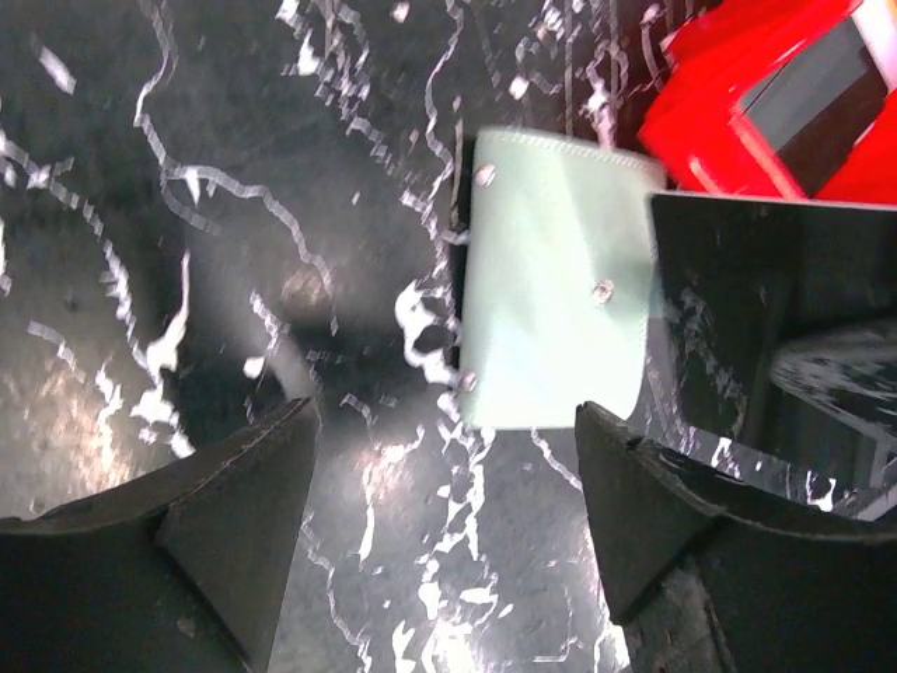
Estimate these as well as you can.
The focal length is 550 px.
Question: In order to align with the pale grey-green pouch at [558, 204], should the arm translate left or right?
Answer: Right.

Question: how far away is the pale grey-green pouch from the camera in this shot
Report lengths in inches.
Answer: Depth: 7.6 in.

